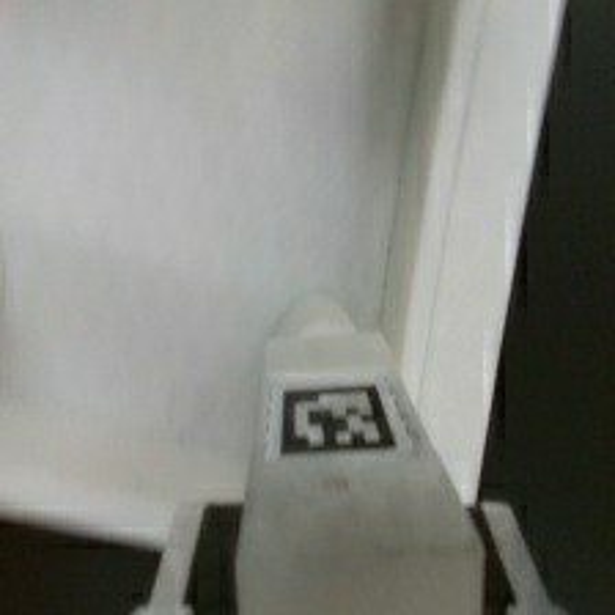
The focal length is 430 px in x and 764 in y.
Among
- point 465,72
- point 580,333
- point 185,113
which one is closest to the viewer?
point 465,72

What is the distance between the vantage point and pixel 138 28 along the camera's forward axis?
13.2cm

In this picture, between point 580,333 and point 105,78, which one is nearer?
point 105,78

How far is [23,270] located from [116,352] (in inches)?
1.23

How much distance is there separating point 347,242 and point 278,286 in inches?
0.97

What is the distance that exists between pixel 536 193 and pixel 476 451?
0.195 feet

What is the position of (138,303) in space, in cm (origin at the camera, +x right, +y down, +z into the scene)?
(-5.6, 0.0, 14.2)

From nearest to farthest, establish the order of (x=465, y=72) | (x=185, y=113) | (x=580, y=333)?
(x=465, y=72) → (x=185, y=113) → (x=580, y=333)

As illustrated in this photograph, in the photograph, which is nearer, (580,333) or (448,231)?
(448,231)

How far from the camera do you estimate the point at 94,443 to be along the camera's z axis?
136 millimetres

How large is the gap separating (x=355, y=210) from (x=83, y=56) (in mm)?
88

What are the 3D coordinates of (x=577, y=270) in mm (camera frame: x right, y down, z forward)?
(96, -7, 156)

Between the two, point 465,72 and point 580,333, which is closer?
point 465,72

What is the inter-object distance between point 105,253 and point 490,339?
0.389 feet

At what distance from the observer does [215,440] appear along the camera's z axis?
0.150 meters

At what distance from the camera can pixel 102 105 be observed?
0.438ft

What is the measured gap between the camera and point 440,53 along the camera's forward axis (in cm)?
12.4

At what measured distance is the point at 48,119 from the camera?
13.3 centimetres

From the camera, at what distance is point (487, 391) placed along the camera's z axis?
12.6 centimetres

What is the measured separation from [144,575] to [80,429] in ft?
0.123

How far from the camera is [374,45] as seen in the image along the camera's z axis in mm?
139

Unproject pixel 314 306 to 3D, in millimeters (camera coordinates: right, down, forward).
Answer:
(1, 1, 141)

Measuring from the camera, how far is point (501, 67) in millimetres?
116
